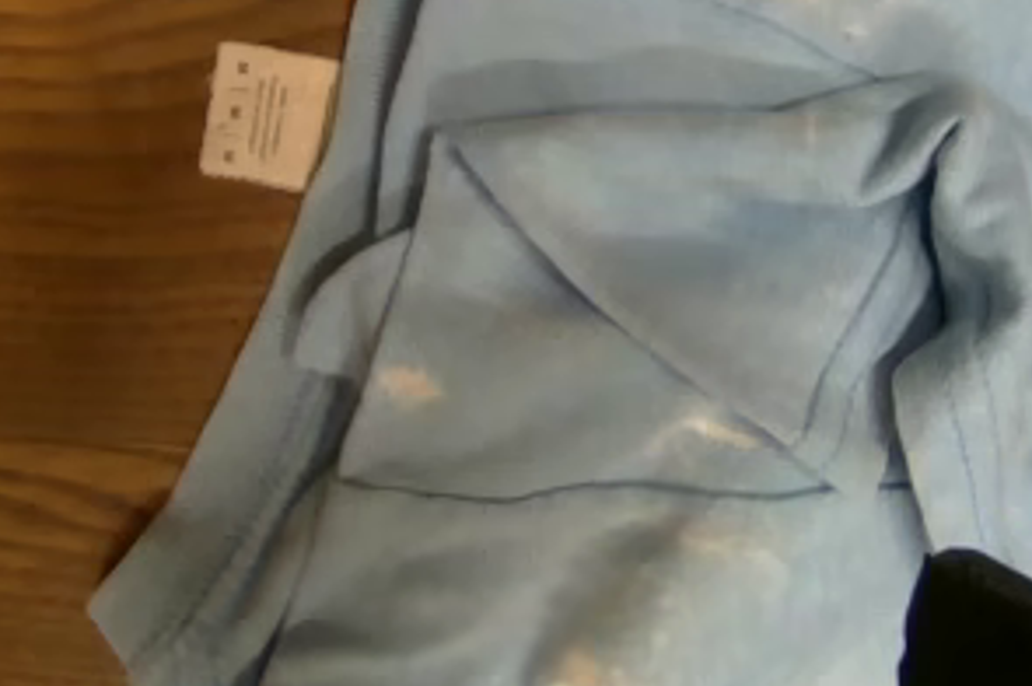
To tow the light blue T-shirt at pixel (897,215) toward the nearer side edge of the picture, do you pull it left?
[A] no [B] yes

[A]

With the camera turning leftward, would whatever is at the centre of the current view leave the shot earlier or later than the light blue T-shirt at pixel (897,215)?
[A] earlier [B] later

[B]

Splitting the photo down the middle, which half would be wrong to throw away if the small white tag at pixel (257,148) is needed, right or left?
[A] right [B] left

[B]

